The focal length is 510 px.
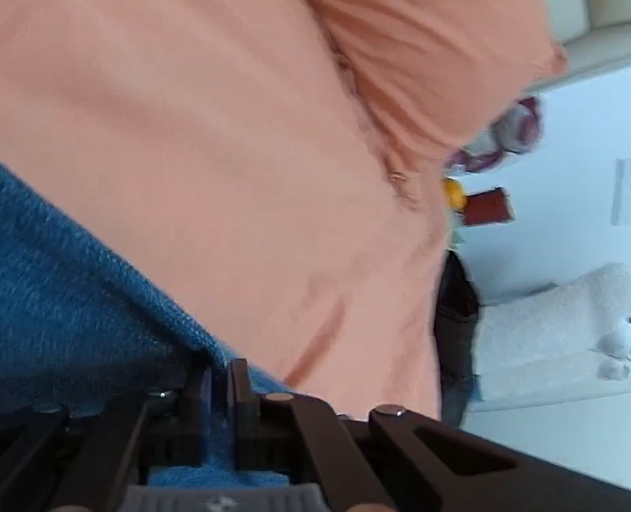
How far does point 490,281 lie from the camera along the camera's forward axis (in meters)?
1.867

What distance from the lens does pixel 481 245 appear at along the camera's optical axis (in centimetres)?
166.4

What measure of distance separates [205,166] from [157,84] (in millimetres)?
51

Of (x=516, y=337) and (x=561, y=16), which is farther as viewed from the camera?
(x=516, y=337)

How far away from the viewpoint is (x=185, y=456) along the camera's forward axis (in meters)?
0.089

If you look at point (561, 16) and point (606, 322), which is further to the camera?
point (606, 322)

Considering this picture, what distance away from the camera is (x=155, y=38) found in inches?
9.00

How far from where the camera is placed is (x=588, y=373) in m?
1.491

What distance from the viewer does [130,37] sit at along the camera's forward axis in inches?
8.30

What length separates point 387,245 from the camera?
549mm

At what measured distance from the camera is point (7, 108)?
146mm

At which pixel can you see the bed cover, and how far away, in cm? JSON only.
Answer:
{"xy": [127, 29], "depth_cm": 20.9}

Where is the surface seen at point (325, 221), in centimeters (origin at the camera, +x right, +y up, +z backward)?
(0.8, 2.7, -39.4)

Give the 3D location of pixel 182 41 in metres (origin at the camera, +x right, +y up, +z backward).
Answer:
(-0.069, 0.117, -0.249)

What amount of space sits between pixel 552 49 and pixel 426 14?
1.157 feet

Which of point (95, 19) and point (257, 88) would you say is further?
point (257, 88)

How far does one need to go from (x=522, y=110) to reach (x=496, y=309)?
586 mm

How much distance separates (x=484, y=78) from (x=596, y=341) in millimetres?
982
